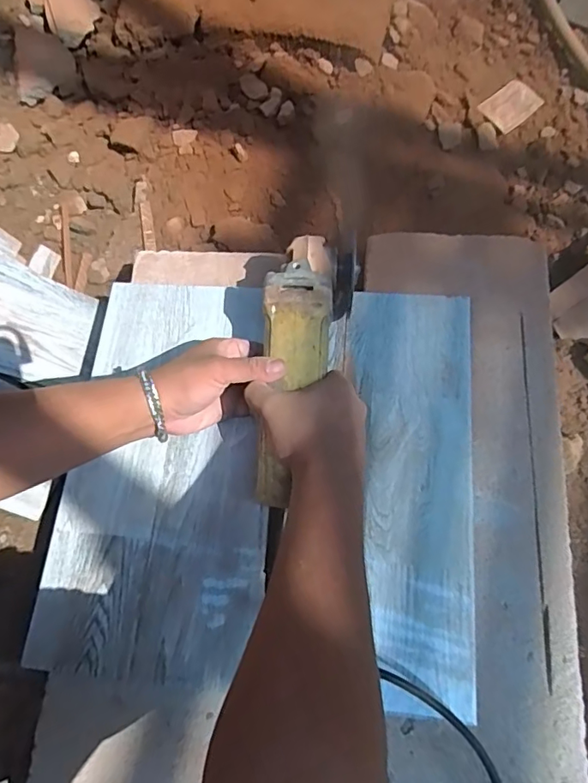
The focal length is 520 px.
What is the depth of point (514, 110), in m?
0.729
